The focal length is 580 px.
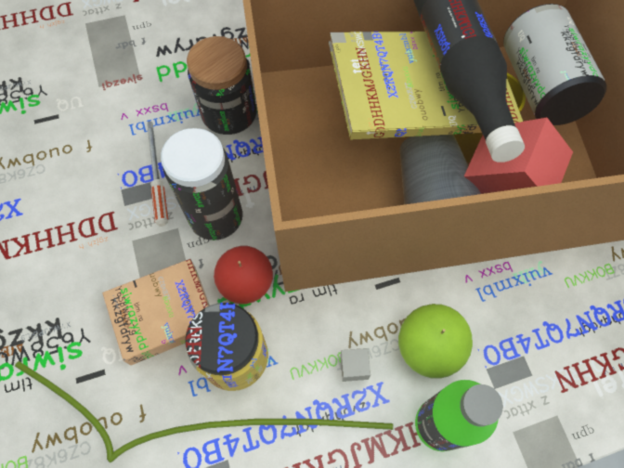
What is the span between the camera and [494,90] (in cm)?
52.4

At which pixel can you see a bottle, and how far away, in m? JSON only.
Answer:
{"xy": [473, 69], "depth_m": 0.530}

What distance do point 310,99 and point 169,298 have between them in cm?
30.3

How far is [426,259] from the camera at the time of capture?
0.615m

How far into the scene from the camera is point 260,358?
55.4 cm

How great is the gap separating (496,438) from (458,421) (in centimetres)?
15.5

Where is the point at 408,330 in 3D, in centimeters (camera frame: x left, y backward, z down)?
(-9.5, -56.9, 9.4)

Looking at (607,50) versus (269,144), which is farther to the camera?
(607,50)

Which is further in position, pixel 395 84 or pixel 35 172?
pixel 35 172

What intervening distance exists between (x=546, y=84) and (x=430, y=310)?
253 mm

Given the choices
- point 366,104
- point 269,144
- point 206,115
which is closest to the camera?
point 269,144

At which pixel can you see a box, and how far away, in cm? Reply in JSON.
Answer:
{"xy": [155, 310], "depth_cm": 60.8}

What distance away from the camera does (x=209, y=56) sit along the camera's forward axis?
638 mm

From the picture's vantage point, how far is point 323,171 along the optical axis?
69.7 cm

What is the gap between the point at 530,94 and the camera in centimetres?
59.1

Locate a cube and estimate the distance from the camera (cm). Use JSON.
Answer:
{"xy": [355, 364], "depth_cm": 58.3}

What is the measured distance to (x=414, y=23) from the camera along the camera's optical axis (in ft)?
2.315

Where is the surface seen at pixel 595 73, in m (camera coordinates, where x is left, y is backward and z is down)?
(-0.279, -0.557, -0.158)

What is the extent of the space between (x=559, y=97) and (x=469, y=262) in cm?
19.8

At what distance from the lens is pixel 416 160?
0.619 m
